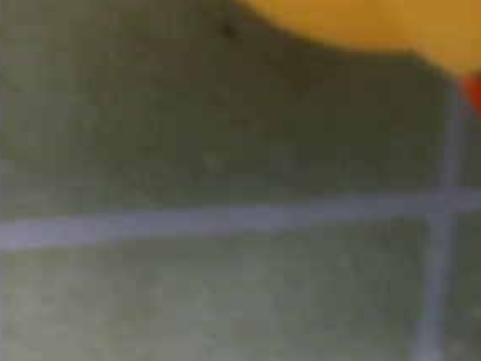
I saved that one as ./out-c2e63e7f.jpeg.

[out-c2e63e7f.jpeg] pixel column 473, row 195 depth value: 11.1 cm
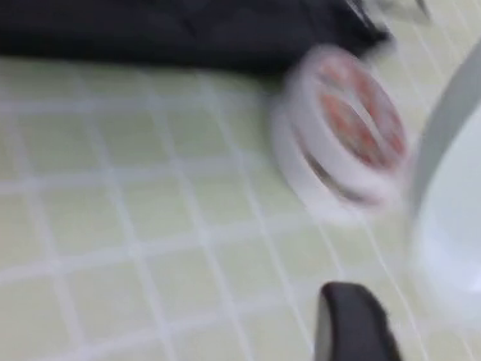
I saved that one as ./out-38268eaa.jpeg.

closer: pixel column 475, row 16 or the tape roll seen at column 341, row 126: the tape roll seen at column 341, row 126
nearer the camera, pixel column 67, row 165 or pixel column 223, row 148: pixel column 67, row 165
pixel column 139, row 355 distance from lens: 36.0 cm
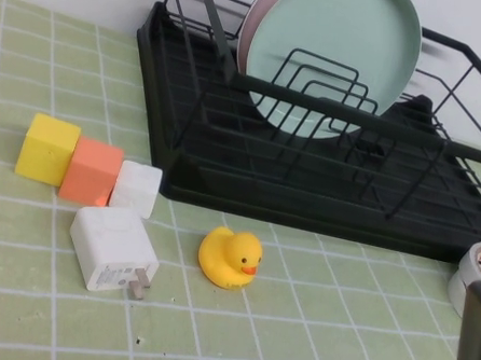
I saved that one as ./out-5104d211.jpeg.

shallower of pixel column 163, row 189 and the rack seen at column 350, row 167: pixel column 163, row 189
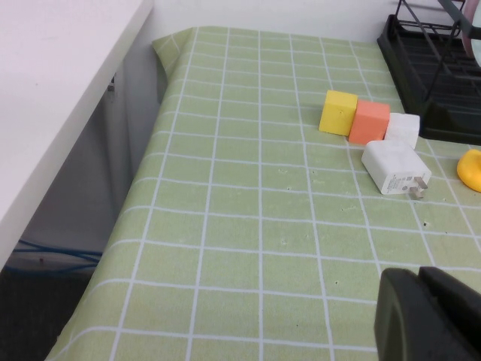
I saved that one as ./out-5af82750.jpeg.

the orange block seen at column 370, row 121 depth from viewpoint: 49.4 cm
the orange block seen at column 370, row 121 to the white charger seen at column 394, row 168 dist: 7.9 cm
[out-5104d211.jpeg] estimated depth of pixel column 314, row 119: 70.3 cm
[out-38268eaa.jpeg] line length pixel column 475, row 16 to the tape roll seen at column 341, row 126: 36.6 cm
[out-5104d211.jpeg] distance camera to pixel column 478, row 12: 84.1 cm
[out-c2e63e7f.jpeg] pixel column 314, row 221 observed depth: 10.6 cm
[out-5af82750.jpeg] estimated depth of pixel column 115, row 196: 97.3 cm
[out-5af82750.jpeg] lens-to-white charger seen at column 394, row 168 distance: 43.6 cm
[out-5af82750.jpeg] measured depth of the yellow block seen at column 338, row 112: 50.8 cm
